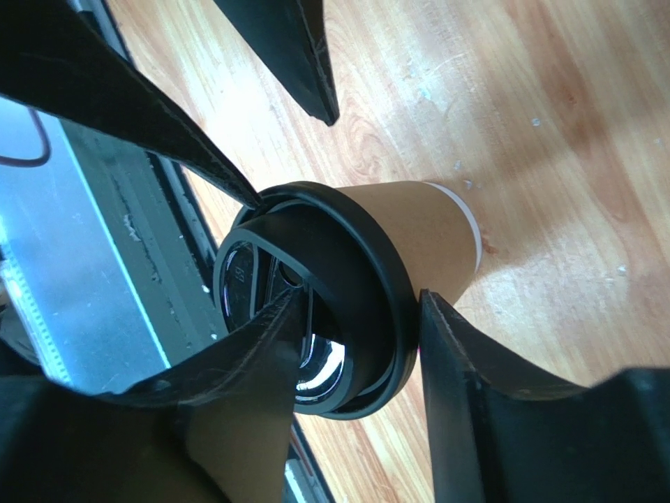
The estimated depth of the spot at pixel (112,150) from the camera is 419 millimetres.
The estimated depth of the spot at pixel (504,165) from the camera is 195 millimetres.
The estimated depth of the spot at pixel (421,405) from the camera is 266 millimetres.
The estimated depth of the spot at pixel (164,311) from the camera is 437 millimetres.
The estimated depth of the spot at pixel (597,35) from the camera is 159 millimetres.
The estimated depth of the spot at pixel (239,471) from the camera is 80 millimetres.
